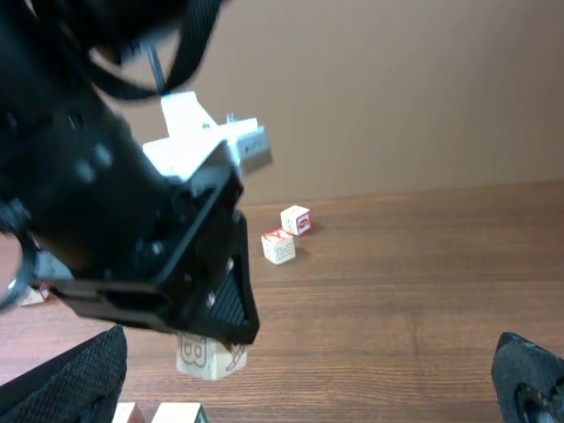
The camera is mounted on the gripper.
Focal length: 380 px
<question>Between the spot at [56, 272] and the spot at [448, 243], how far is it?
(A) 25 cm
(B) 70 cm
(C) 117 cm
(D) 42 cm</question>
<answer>(D) 42 cm</answer>
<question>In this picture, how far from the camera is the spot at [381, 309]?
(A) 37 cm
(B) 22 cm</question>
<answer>(A) 37 cm</answer>
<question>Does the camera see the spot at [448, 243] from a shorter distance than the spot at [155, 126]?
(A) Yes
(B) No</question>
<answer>(A) Yes</answer>
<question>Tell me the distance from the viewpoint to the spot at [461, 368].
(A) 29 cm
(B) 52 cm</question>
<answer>(A) 29 cm</answer>
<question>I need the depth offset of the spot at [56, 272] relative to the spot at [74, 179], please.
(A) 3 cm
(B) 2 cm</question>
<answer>(A) 3 cm</answer>
